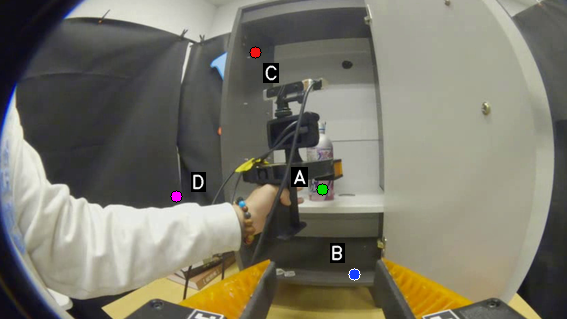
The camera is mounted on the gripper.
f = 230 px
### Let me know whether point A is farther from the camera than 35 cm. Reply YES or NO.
YES.

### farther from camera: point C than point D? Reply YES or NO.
NO.

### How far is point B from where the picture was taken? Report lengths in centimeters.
Approximately 42.5 cm.

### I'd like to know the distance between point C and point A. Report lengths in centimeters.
Approximately 49.8 cm.

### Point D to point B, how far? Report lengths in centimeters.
Approximately 93.4 cm.

